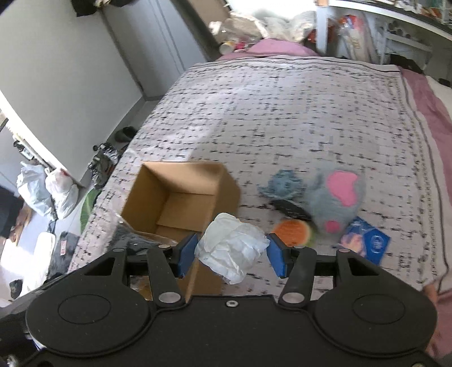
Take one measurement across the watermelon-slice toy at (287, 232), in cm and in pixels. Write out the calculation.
Physical size ≈ 5.5 cm
Edge pixels: (272, 232), (313, 233)
Size in pixels = √((313 - 272)² + (233 - 232)²) = 41 px
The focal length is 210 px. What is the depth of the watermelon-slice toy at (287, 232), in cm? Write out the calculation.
Distance = focal length × physical size / size in pixels = 210 × 5.5 / 41 = 28.2 cm
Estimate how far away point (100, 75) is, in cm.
115.8
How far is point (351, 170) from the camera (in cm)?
32.3
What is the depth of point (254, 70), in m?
0.582
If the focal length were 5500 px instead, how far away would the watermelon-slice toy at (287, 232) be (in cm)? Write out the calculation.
Distance = focal length × physical size / size in pixels = 5500 × 5.5 / 41 = 737.8 cm
